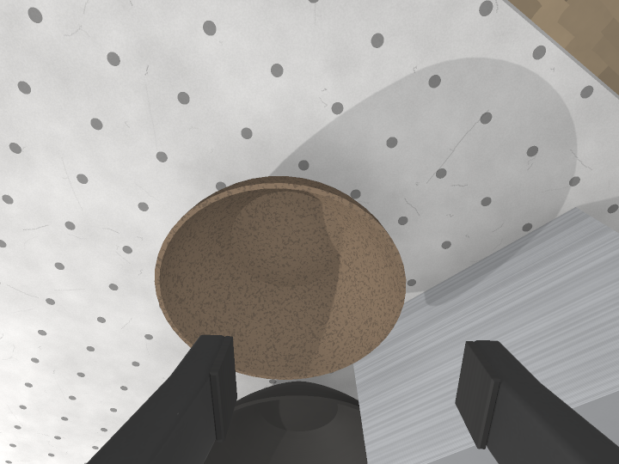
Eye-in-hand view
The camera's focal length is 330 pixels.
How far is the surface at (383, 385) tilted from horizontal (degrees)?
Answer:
90 degrees
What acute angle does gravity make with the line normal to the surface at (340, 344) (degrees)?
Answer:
76 degrees
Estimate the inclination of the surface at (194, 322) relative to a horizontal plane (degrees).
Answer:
76 degrees
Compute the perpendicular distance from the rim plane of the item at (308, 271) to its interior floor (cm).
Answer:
6 centimetres
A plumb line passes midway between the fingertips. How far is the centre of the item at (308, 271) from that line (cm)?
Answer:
4 centimetres
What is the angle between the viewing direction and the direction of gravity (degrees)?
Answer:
30 degrees
